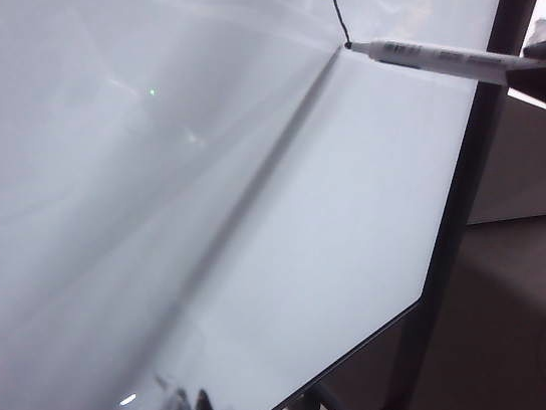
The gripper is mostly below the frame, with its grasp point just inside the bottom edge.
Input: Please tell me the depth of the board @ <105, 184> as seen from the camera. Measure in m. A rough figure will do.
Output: The distance from the camera to the board @ <105, 184> is 0.26m.
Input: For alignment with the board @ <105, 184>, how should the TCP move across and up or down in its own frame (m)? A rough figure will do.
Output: The in-plane displacement from the gripper axis to the board @ <105, 184> amounts to 0.07m to the left and 0.03m down.
